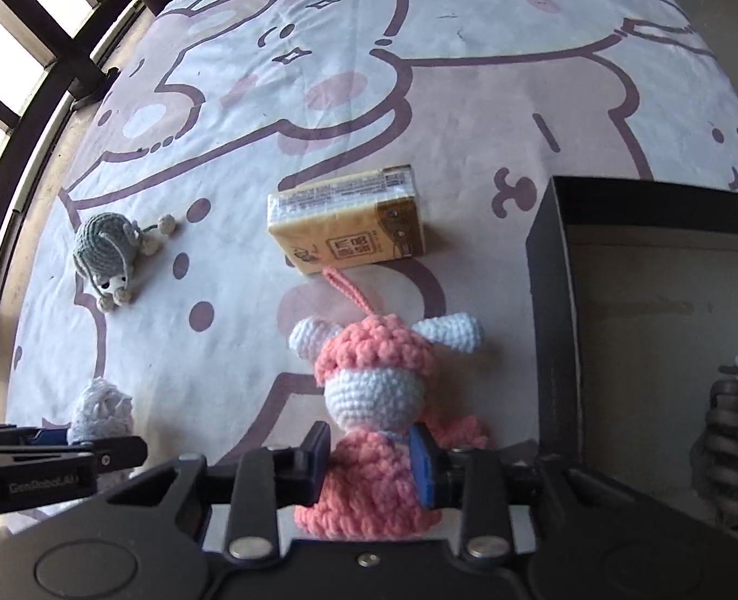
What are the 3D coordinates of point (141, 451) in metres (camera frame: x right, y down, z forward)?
(-0.131, 0.084, 0.194)

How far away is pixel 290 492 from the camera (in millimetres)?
94

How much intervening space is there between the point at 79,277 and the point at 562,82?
17.03 inches

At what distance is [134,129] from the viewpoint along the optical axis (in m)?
0.343

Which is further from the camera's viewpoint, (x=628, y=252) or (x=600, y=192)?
(x=628, y=252)

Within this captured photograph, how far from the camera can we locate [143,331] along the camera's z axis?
25.7 centimetres

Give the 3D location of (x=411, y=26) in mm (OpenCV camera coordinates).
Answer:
(37, -246, 304)

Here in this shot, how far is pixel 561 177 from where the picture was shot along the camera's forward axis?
0.156 meters

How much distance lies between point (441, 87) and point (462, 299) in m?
0.167

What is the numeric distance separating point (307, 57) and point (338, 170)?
0.144 m

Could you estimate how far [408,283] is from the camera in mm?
228

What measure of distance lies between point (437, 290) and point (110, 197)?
12.16 inches

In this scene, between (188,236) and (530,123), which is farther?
(188,236)

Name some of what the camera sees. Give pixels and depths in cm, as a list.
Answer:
- black open box [664, 291]: 19.4 cm

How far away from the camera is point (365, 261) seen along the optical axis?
0.748 feet

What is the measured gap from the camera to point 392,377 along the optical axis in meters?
0.138

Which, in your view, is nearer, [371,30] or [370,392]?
[370,392]

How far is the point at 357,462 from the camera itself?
124mm
